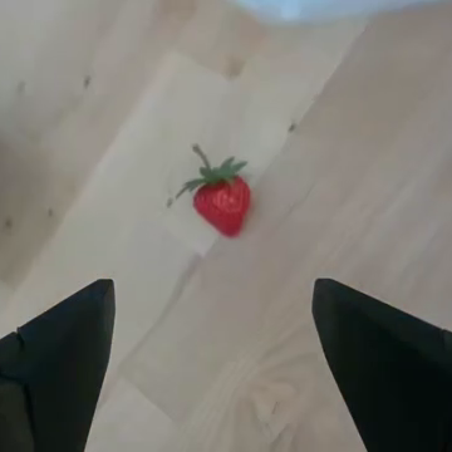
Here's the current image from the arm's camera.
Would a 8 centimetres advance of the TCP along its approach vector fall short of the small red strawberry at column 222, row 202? yep
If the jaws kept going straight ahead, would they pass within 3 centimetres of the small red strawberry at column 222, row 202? yep
